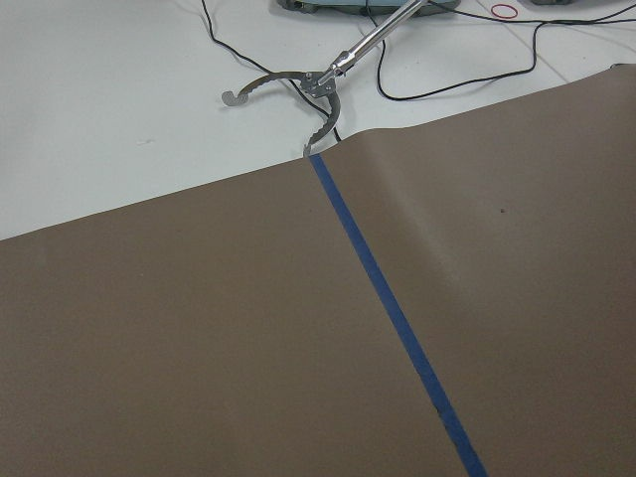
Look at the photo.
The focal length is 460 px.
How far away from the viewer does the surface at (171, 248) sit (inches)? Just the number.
14.3
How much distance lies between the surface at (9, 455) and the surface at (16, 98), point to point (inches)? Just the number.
20.9
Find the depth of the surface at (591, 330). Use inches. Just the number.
12.2
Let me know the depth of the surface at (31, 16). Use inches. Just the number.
29.7
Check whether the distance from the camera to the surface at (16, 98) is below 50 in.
Yes
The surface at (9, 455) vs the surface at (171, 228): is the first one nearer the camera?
Yes
